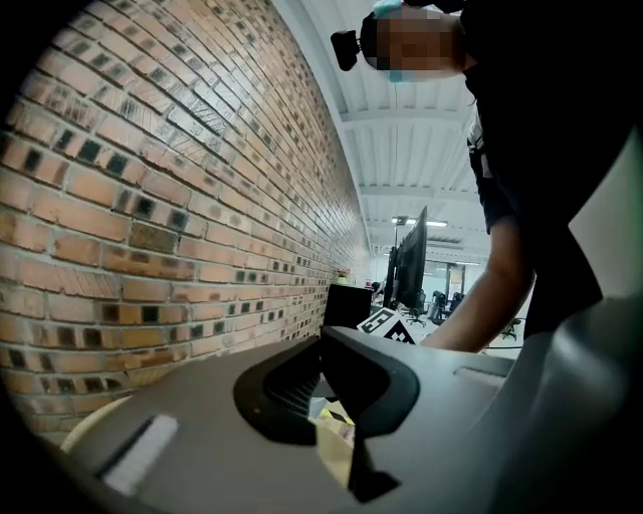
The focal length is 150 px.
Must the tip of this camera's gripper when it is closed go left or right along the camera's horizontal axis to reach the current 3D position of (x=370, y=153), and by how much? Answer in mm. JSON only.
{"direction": "right", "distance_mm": 755}

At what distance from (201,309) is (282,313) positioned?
0.472 metres

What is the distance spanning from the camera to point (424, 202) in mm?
2945

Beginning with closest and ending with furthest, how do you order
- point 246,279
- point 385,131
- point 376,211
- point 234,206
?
point 234,206
point 246,279
point 385,131
point 376,211

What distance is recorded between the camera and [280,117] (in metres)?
0.566

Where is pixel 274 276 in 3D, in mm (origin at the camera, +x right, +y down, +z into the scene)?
(-223, 106, 703)

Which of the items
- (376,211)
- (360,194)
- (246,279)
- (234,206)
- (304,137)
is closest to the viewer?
(234,206)

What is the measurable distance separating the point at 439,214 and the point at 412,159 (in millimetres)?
2108

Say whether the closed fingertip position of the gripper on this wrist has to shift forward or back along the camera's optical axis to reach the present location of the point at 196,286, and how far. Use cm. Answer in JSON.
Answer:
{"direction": "forward", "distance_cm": 24.7}

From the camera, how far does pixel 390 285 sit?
1471 mm

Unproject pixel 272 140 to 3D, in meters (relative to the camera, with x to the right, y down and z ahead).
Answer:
(-0.214, -0.503, 0.556)

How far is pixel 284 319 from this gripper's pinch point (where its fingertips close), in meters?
0.802

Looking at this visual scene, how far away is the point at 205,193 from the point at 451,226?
5491mm

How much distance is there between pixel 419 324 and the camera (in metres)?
3.909

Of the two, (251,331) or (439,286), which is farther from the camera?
(439,286)

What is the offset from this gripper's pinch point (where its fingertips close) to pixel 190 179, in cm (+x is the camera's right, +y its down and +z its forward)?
(-35.6, -25.4, 19.3)

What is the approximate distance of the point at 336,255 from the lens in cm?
165.4

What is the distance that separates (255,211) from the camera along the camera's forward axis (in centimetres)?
54.5

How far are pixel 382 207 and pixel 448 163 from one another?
6.152 feet

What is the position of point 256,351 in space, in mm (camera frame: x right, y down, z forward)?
(-39, 58, 77)

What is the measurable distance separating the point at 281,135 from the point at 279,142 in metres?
0.048

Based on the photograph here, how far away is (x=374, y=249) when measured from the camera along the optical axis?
440.7 centimetres

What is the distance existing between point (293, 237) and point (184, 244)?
553 mm

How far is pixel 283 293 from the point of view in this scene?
0.786 m

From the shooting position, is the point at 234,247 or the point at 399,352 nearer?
the point at 399,352

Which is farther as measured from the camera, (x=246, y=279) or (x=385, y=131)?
(x=385, y=131)

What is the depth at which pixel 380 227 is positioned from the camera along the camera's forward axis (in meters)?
4.073
